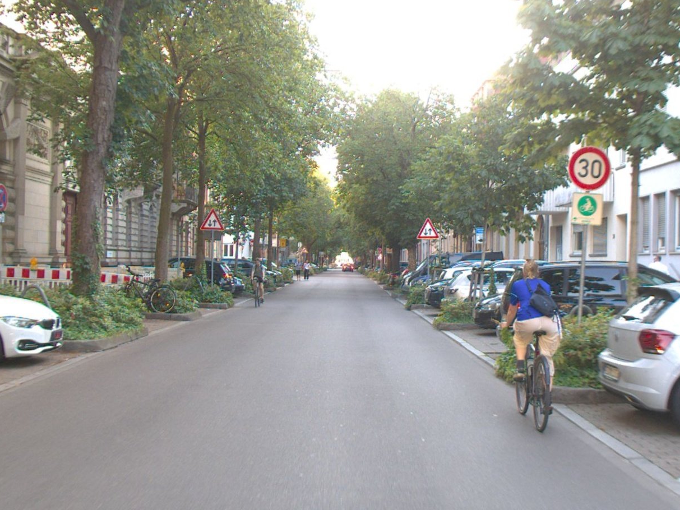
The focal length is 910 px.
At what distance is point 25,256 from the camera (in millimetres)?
29254

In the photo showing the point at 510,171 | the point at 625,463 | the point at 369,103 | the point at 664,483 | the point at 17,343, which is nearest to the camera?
the point at 664,483

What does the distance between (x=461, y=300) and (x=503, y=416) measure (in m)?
14.0

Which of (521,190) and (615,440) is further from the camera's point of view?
(521,190)

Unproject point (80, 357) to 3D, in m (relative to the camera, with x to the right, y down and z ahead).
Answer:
(-4.15, 1.56, 14.78)

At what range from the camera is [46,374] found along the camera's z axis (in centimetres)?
1269

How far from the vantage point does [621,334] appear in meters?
9.19

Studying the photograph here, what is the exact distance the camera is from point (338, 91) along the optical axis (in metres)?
45.0

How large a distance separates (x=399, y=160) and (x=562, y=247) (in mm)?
10925

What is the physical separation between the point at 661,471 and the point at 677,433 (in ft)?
5.24

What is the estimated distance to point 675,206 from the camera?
2536 centimetres

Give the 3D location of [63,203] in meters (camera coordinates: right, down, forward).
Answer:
(-10.04, -1.78, 33.57)

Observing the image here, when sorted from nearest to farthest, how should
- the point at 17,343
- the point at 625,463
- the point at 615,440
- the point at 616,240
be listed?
the point at 625,463 < the point at 615,440 < the point at 17,343 < the point at 616,240

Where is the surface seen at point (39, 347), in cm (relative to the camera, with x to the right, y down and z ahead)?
(-432, 128, 1332)

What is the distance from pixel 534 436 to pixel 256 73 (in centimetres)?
1739

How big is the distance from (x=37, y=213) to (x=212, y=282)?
7.17 m

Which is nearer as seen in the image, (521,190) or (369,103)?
(521,190)

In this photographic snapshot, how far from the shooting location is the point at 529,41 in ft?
41.2

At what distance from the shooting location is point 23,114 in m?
29.3

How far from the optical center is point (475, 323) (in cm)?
2255

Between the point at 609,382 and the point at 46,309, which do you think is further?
the point at 46,309

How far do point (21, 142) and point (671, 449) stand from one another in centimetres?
2552

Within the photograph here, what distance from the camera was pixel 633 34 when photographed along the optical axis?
10783mm
